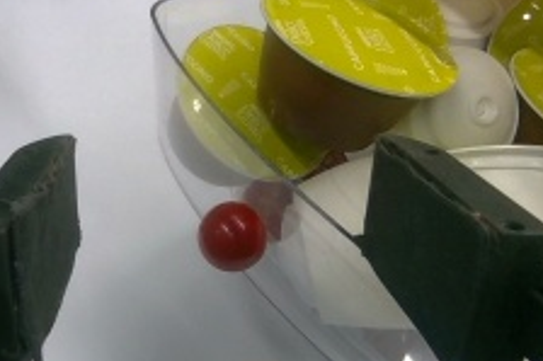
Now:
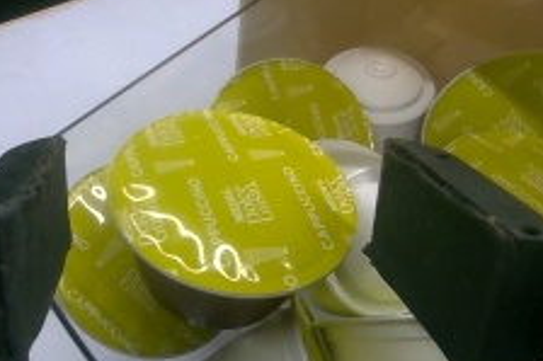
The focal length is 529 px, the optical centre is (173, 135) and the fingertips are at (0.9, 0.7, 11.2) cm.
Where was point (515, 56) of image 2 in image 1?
out of view
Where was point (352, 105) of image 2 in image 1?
[434, 14]
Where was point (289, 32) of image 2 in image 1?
out of view
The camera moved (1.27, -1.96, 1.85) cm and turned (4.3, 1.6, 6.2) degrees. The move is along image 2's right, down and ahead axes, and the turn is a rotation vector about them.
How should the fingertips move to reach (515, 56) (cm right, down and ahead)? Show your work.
Same point in image 1: out of view, so can't triangulate
Depth by eye ~ 14.6 cm
Right of the camera = (x - centre x) * depth / focal length = (515 - 173) * 14.6 / 529 = 9.4 cm
Down from the camera = (y - centre y) * depth / focal length = (56 - 135) * 14.6 / 529 = -2.2 cm
Offset = (right, down, depth) - fingertips = (9.4, -2.2, 14.6) - (0.9, 0.7, 11.2) = (8.5, -2.9, 3.4) cm
Between the fingers? no
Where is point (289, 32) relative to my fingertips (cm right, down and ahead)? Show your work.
Same point in image 1: out of view, so can't triangulate
Depth by eye ~ 17.9 cm
Right of the camera = (x - centre x) * depth / focal length = (289 - 173) * 17.9 / 529 = 3.9 cm
Down from the camera = (y - centre y) * depth / focal length = (32 - 135) * 17.9 / 529 = -3.5 cm
Offset = (right, down, depth) - fingertips = (3.9, -3.5, 17.9) - (0.9, 0.7, 11.2) = (3.0, -4.2, 6.7) cm
Between the fingers? no
